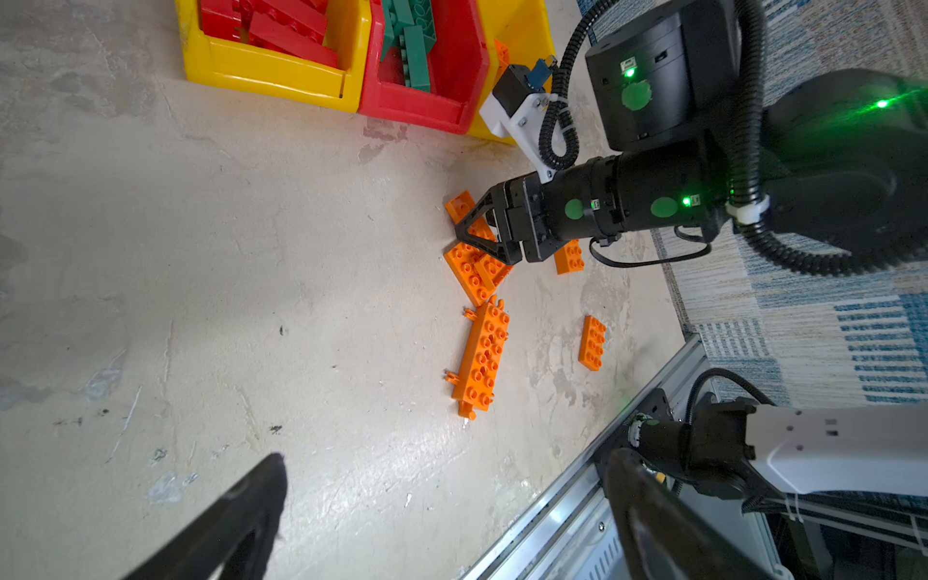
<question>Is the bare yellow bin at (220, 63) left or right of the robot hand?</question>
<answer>Left</answer>
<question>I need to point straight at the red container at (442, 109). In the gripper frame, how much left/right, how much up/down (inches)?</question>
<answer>Right: 0.1 inches and up: 3.3 inches</answer>
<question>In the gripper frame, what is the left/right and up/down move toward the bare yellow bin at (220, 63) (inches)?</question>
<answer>Left: 5.9 inches and up: 4.4 inches</answer>
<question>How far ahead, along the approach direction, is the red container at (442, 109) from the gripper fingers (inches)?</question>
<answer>11.9 inches</answer>
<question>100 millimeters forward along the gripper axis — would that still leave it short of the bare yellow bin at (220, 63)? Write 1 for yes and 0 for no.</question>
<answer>1</answer>
